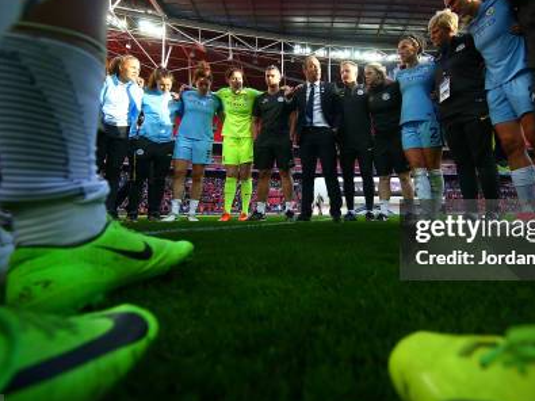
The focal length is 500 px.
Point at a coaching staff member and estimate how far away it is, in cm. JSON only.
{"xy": [463, 110], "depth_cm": 402.8}
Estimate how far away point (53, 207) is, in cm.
151.4
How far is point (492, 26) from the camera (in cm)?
361.7
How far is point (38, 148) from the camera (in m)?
1.485
